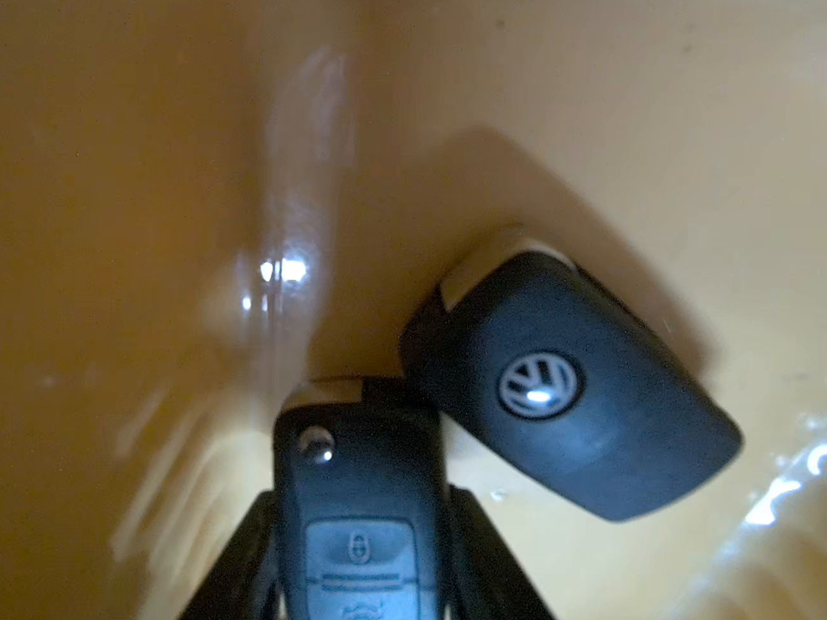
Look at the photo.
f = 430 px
To carry the black car key seen at (x=358, y=542) over to the badged key seen at (x=570, y=390), should the arm head toward the left side of the frame?
no
One statement says the badged key seen at (x=570, y=390) is right of the image centre; another says it is left. Which should be accepted, the first or the second?
the first
Sorting by position in the frame with the highest in the image listed first, which of the badged key seen at (x=570, y=390) or the black car key seen at (x=358, y=542) comes first?
the badged key
